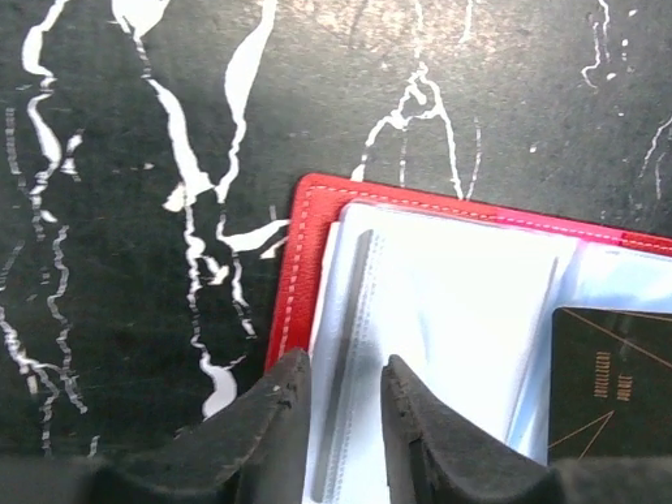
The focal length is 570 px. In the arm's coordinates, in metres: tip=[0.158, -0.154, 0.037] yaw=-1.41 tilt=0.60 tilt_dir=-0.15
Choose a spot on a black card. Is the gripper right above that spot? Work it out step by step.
Black card: at (655, 371)
Going straight down, the gripper lands at: (336, 353)
Gap right in the image ~ 0.087 m
Gap up in the image ~ -0.004 m
Image right, in the arm's axes = (cos(yaw), sin(yaw)) = (cos(-1.41), sin(-1.41)) = (0.160, -0.987)
Image up, in the arm's axes = (-sin(yaw), cos(yaw)) = (0.987, 0.160)
Move = gap right * image right + gap up * image up = 0.087 * (0.160, -0.987) + (-0.004) * (0.987, 0.160) = (0.010, -0.087) m
New position = tip + move = (0.158, -0.154) + (0.010, -0.087) = (0.168, -0.241) m
Length of the move = sqrt(0.010**2 + (-0.087)**2) = 0.088 m
Lined up (within 0.02 m)? 0.088 >= 0.02, so no
